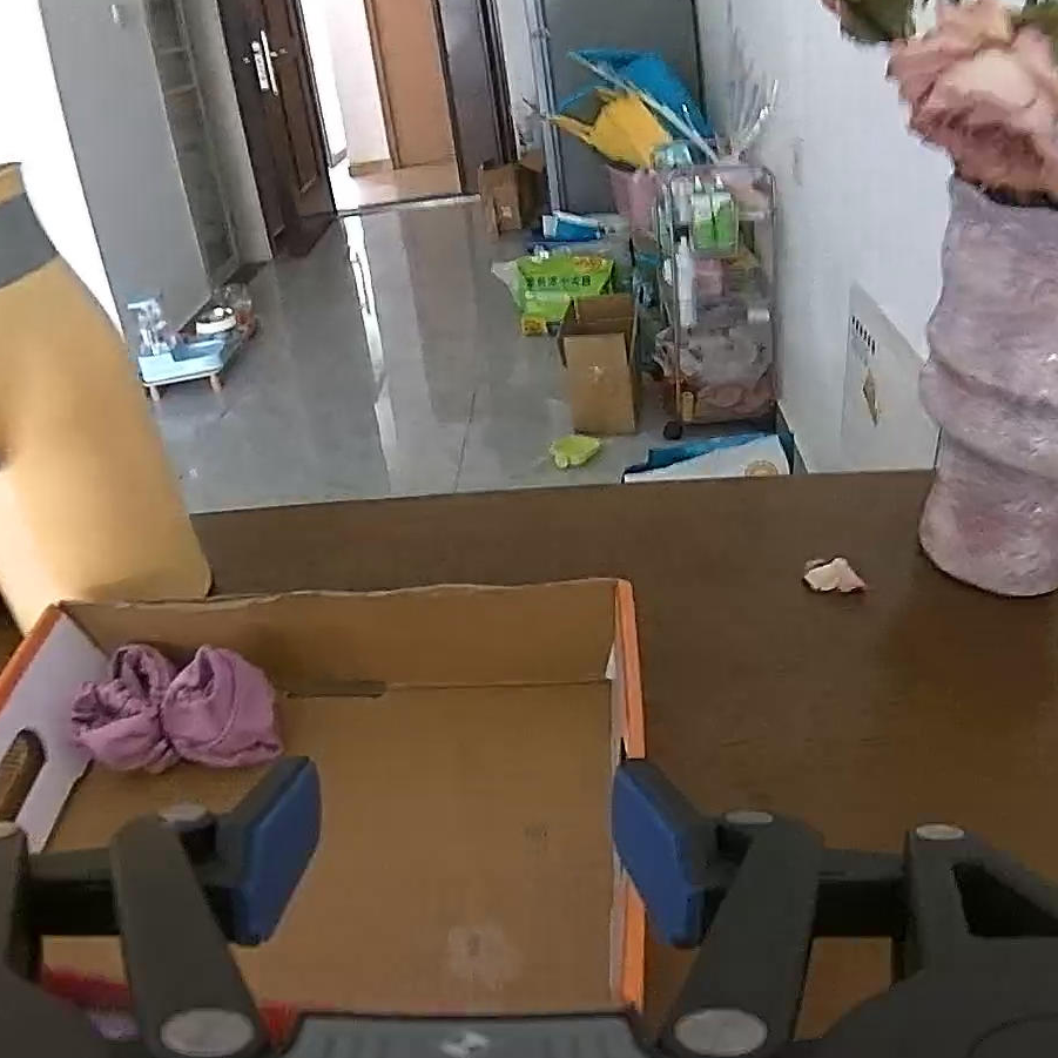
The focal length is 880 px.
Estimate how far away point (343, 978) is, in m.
0.34
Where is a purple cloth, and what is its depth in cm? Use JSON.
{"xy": [156, 716], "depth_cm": 42.9}
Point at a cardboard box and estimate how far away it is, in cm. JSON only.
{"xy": [599, 329], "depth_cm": 208.5}
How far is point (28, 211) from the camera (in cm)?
41.4
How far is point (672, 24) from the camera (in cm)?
233.3
